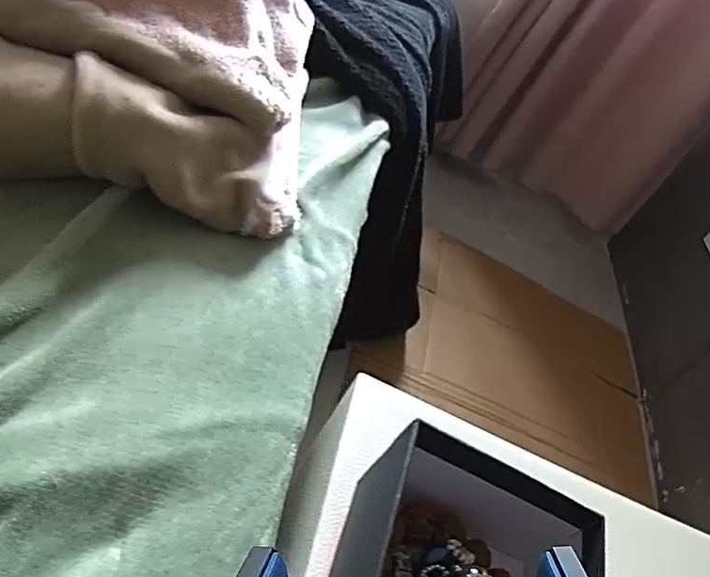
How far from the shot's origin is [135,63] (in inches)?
12.40

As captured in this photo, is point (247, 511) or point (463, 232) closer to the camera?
point (247, 511)

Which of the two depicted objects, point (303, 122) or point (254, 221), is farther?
point (303, 122)

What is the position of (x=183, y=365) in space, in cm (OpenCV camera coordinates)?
(-8.4, 3.5, 27.4)

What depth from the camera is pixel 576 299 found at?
4.632 feet

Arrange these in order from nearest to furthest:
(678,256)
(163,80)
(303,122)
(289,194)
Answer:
1. (163,80)
2. (289,194)
3. (303,122)
4. (678,256)

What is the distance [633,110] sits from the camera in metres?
1.401

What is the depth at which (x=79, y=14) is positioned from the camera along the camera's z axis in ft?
0.997

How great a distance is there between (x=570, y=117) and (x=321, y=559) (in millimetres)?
1496

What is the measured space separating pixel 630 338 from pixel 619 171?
487 millimetres

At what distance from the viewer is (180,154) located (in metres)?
0.321

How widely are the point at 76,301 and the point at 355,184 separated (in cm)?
26.8

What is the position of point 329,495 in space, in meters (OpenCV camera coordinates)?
(-0.012, 0.093, 0.250)

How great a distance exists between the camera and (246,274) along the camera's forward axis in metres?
0.340

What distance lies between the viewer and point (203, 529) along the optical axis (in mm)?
222

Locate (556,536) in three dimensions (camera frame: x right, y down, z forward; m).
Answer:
(0.095, 0.115, 0.244)

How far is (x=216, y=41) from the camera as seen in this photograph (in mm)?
361

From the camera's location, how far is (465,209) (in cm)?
148.7

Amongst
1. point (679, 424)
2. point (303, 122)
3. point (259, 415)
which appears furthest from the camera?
point (679, 424)

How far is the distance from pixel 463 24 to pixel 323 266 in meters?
1.288

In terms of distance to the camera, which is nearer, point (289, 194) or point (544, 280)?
point (289, 194)

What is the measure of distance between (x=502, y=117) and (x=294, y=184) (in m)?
1.248

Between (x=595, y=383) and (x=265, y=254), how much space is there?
1052 millimetres
